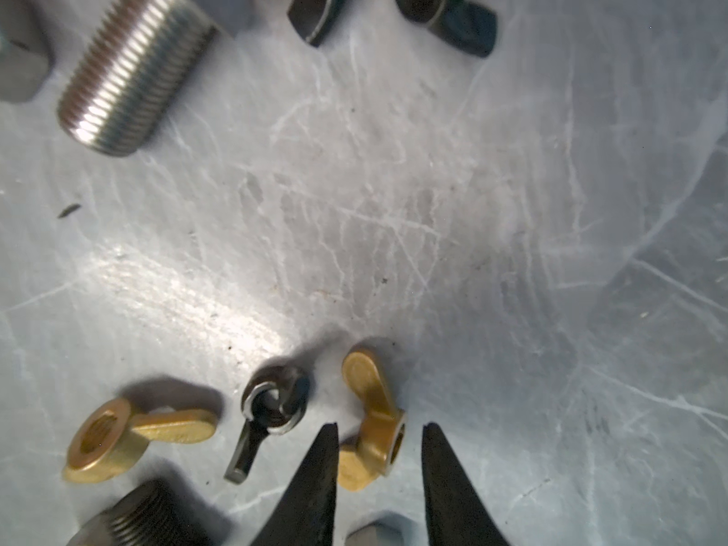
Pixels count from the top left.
1. Are the camera and the black wing nut located at column 275, row 401 separated by more than 7 cm? Write 1 for yes and 0 for no.
1
2. Check whether the distance from the camera to the brass wing nut located at column 374, row 443 is below 4 cm. Write 1 for yes and 0 for no.
0
3. The brass wing nut located at column 374, row 443 to the black wing nut located at column 275, row 401, how far (centimeters)?
3.5 cm
